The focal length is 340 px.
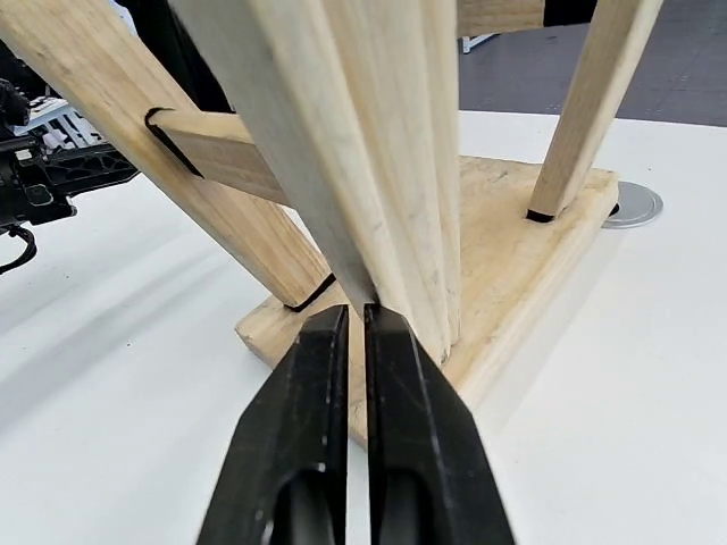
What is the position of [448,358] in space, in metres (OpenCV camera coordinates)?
(0.043, 0.031, 0.167)

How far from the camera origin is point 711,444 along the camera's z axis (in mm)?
138

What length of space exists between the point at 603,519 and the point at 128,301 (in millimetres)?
377

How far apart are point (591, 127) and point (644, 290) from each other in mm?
96

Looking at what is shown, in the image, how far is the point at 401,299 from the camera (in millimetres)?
102

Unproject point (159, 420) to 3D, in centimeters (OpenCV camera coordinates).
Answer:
(-12.8, 8.1, 22.1)

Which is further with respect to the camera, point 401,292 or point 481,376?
point 481,376

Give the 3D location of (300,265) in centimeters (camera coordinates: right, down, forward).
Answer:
(-3.6, -1.7, 20.9)

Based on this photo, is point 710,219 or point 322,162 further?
point 710,219

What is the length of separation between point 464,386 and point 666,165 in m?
0.253

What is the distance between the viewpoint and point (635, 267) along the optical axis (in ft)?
0.674

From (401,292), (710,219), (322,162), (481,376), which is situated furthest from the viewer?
(710,219)

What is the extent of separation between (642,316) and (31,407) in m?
0.418

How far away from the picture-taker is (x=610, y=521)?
13.0 centimetres

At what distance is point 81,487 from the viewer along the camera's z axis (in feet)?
0.665

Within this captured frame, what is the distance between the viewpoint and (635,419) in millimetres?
152

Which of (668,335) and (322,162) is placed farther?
(668,335)

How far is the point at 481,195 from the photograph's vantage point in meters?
0.252

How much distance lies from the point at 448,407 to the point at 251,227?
0.152m

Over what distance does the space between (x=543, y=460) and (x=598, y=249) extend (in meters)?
0.144

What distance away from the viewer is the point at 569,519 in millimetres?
134

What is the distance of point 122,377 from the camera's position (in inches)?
10.12

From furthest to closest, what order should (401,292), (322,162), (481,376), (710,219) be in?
1. (710,219)
2. (481,376)
3. (401,292)
4. (322,162)
